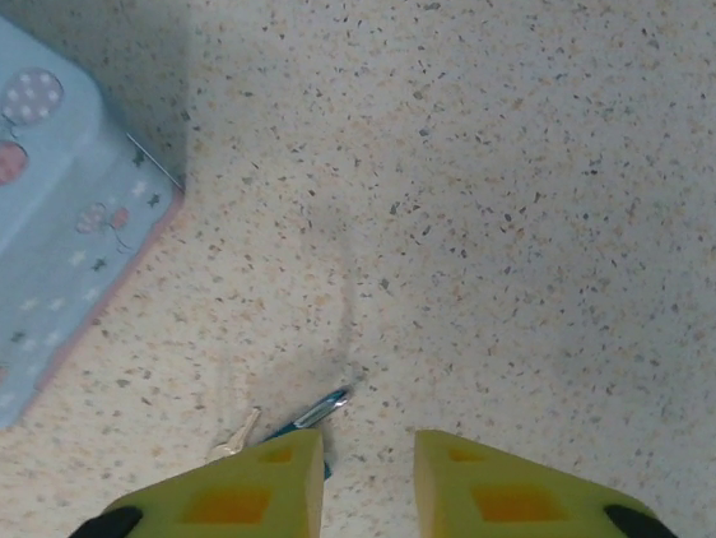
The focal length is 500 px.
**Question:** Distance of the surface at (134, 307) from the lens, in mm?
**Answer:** about 200mm

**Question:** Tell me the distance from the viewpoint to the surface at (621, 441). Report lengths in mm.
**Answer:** about 195mm

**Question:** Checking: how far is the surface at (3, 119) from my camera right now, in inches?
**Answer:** about 5.2in

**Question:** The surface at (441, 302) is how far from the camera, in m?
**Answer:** about 0.203m

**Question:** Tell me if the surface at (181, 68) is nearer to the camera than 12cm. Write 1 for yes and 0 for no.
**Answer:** 0

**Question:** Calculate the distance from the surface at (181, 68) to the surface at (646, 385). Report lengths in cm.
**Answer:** about 23.6cm

